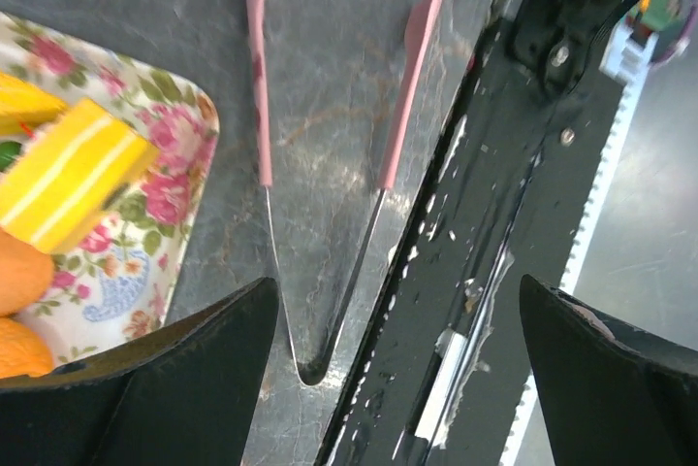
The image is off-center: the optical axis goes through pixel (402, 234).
[request] Describe the yellow cake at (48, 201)'s position with the gripper's fingertips as the reference point: three values x, y, z in centimetres, camera axes x right, y down, z forward.
[reply] (-14.9, -3.3, 2.8)
